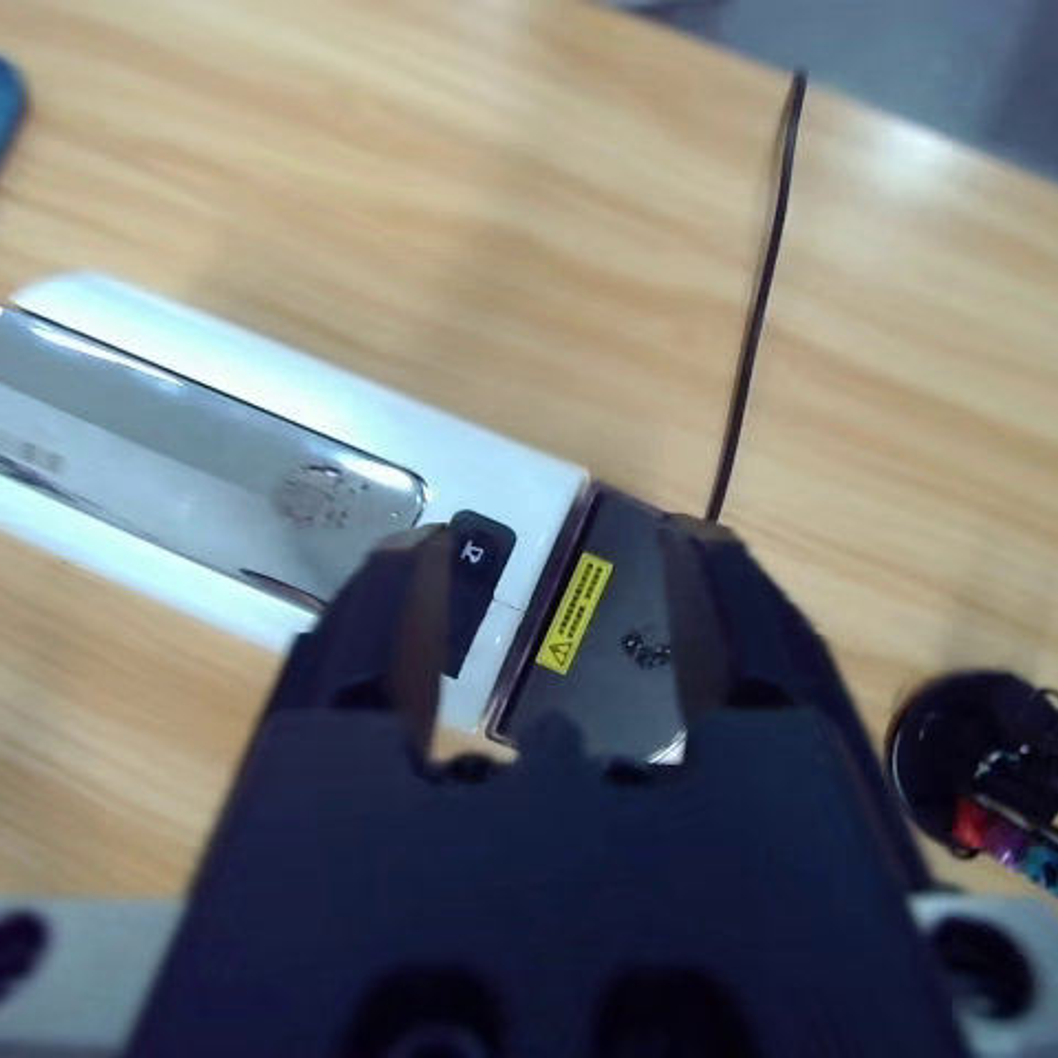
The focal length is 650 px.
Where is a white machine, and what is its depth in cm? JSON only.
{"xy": [155, 441], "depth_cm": 19.6}
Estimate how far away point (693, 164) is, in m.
0.416
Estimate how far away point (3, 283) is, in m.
0.429
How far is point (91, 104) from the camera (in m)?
0.431
